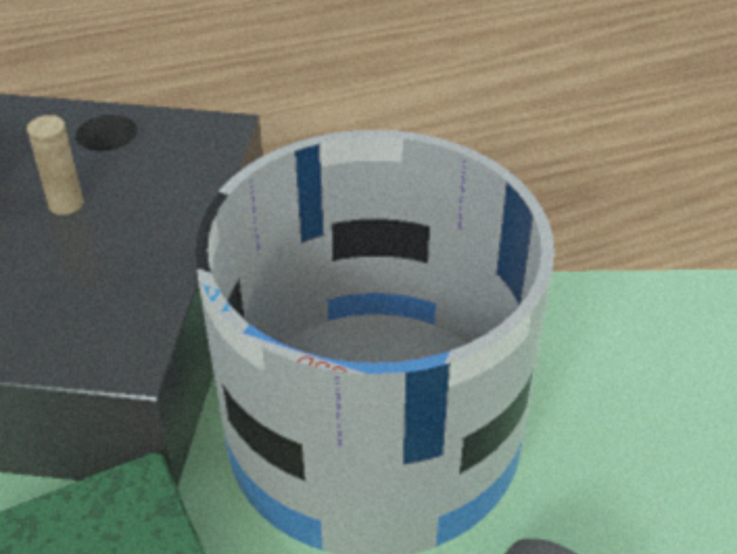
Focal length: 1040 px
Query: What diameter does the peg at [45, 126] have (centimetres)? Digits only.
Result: 1.1
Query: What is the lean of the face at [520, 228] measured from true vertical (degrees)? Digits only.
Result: 0
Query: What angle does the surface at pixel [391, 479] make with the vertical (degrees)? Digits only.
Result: 0
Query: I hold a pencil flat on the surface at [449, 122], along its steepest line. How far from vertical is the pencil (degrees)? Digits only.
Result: 90
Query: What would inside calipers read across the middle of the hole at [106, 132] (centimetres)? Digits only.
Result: 2.1
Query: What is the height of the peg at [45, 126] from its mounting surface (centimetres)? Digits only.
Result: 3.1
